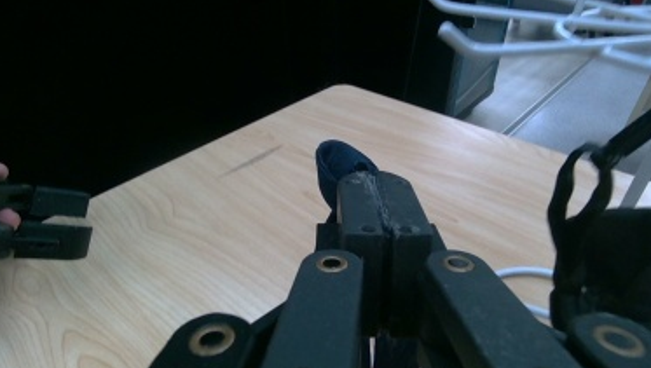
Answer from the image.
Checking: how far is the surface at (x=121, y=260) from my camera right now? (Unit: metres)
Maybe 0.327 m.

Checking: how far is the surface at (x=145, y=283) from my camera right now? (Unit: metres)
Maybe 0.305 m.

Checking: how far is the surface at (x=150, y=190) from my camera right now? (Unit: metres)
Maybe 0.405 m.

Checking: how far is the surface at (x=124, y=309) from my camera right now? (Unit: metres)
Maybe 0.286 m.

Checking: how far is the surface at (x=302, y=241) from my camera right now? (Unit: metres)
Maybe 0.335 m.

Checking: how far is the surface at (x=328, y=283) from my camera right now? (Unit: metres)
Maybe 0.066 m.

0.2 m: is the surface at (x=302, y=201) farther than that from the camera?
Yes

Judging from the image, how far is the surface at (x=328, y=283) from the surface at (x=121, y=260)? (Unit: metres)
Close to 0.317 m.

